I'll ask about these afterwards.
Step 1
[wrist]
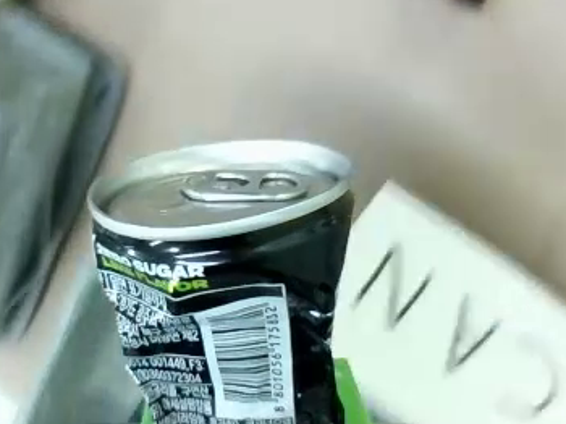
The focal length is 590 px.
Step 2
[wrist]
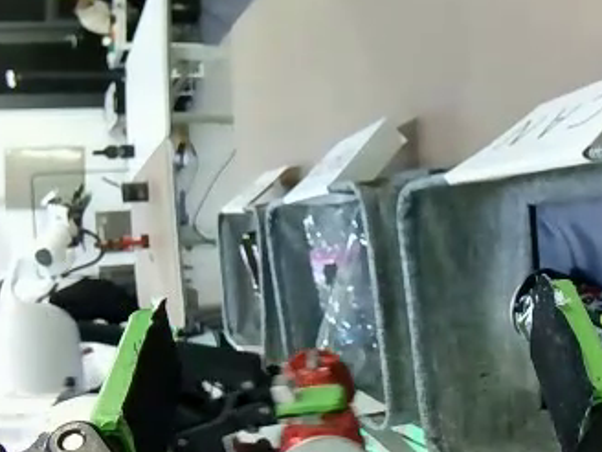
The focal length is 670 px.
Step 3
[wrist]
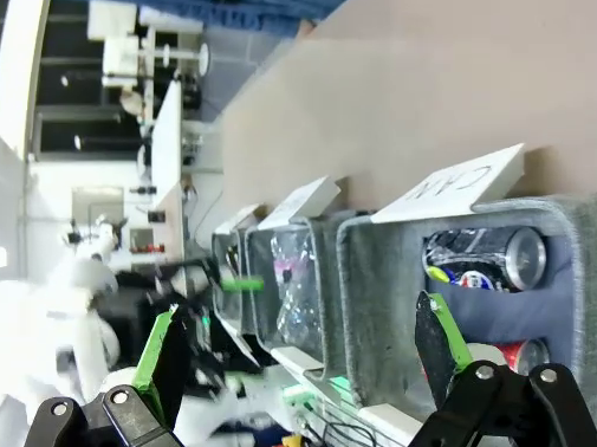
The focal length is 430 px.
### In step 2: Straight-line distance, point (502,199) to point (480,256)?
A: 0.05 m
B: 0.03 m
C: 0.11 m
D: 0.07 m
A

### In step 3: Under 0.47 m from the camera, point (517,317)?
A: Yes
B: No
A

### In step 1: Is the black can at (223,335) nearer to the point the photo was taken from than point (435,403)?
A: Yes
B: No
A

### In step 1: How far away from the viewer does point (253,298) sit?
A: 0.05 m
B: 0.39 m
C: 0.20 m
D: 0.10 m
D

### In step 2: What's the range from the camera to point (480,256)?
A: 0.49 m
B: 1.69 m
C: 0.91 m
A

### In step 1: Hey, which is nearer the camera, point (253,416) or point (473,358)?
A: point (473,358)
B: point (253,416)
B

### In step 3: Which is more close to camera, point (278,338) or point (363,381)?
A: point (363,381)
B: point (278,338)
A

